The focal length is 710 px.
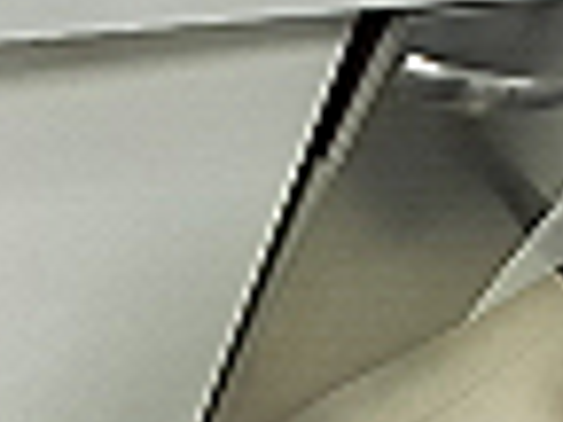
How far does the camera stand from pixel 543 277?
5.356 ft

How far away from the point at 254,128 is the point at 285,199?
0.383 feet

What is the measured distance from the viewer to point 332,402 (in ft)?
4.023

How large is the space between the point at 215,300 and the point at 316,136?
0.641 feet

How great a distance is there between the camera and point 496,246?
1074mm

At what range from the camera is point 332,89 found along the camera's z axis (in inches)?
20.48

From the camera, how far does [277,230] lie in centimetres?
63.1

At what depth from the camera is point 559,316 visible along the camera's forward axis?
1556mm

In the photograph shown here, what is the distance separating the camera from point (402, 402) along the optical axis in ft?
4.159

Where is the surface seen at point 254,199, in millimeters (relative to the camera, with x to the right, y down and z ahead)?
(-19, -9, 557)

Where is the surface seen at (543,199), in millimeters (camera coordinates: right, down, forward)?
(399, -19, 1040)

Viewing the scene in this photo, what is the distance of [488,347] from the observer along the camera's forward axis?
4.683 feet

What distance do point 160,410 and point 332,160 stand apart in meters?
0.376

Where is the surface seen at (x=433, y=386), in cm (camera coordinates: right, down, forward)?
(29.1, 33.6, 131.3)

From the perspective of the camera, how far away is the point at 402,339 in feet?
3.788
